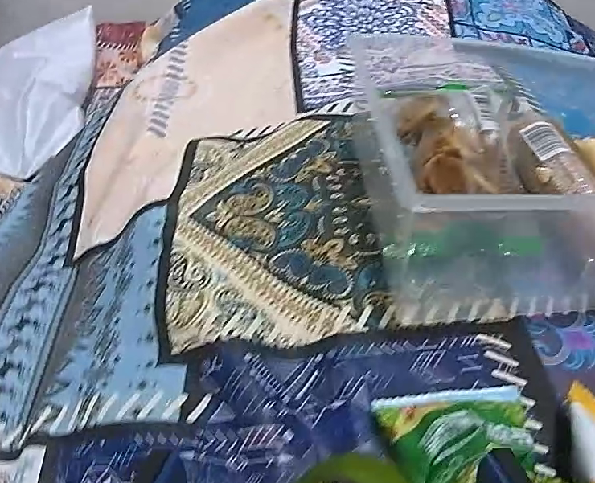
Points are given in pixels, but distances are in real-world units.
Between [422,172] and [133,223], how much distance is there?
165 millimetres

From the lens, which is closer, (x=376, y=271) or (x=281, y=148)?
(x=376, y=271)

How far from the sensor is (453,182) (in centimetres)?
22.2

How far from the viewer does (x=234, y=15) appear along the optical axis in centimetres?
44.7

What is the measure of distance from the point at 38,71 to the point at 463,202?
809 millimetres

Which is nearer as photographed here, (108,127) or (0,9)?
(108,127)

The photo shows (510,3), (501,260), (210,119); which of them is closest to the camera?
(501,260)

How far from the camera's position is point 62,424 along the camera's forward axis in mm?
191

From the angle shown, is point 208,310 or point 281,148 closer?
point 208,310

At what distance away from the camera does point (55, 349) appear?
0.241 m

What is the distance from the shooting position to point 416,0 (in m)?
0.507

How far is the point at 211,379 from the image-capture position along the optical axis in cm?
19.7

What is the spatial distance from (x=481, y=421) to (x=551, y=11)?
63.5 cm

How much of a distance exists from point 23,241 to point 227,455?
0.801 ft

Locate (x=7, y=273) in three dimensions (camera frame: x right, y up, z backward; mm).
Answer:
(-192, -13, -287)

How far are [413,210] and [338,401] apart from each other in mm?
79

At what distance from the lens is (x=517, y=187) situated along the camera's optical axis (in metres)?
0.229

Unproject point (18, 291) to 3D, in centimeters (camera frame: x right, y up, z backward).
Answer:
(-17.6, -2.4, -27.6)

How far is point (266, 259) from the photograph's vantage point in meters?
0.250

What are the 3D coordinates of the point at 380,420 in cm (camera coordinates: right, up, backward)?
(3.0, -6.4, -16.7)

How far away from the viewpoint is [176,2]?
134.5cm

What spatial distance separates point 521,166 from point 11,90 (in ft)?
2.595

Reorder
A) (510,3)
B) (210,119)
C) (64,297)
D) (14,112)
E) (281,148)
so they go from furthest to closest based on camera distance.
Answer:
(14,112) → (510,3) → (210,119) → (281,148) → (64,297)
